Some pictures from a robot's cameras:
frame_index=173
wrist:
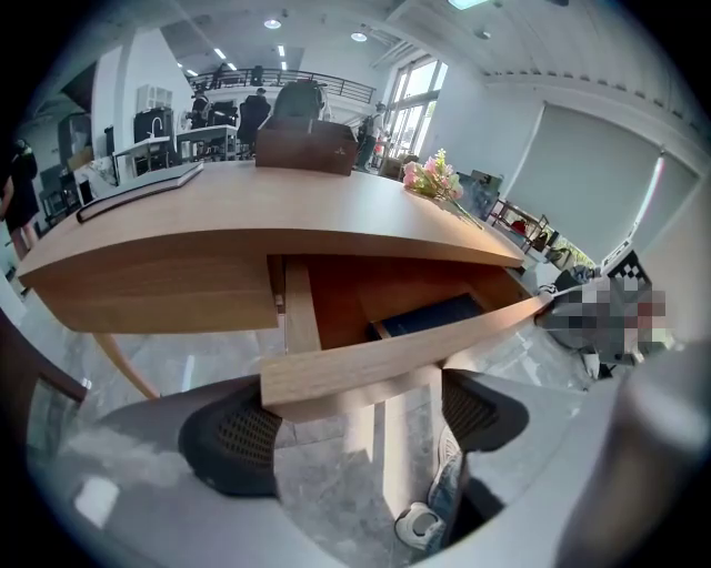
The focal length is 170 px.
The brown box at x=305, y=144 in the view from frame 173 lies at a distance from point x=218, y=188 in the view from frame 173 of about 21.9cm.
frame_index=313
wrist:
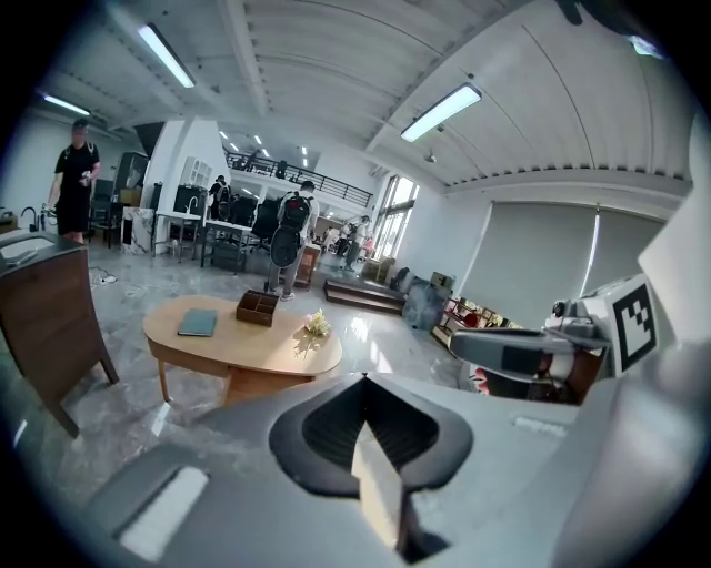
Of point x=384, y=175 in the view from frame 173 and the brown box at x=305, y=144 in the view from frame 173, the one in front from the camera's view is the brown box at x=305, y=144 in the view from frame 173.
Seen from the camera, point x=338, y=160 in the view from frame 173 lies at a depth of 27.7cm.
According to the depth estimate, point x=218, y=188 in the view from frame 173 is 11.2cm from the camera.
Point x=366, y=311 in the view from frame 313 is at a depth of 267.0cm.
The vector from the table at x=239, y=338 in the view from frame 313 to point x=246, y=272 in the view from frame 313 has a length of 245.7cm.
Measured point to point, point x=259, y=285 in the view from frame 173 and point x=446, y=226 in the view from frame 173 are 19.8cm apart.
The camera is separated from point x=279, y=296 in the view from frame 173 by 16.1cm.
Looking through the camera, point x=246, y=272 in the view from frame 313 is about 255.5cm away.
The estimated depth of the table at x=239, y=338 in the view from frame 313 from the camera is 61.8cm.
